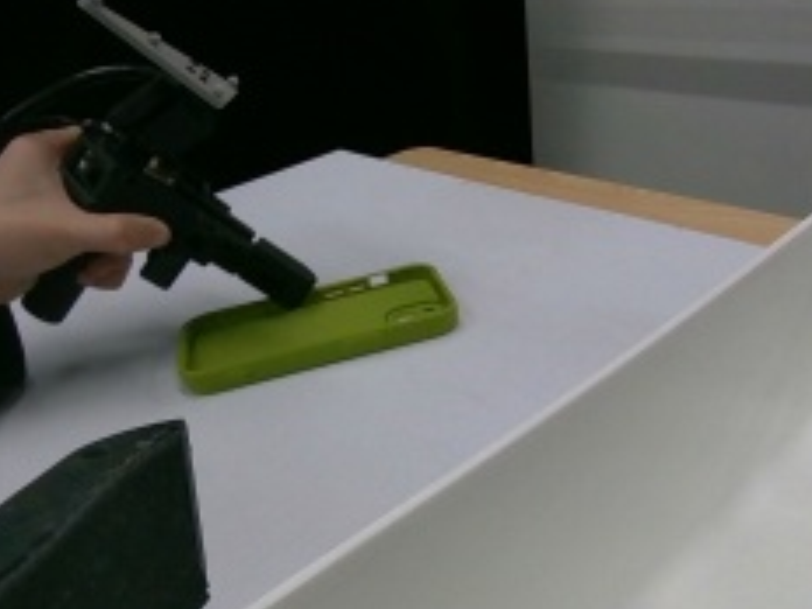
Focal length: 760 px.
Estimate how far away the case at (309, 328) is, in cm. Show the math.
Actual size ≈ 15.2 cm
Edge pixels: (180, 361), (448, 294)
Size in the image = sqrt((448 - 180)^2 + (361 - 294)^2) = 276 px
Depth = focal length * actual size / size in the image = 760 * 15.2 / 276 = 41.9 cm
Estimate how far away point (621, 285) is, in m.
0.442
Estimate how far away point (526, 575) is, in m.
0.196
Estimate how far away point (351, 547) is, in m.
0.149
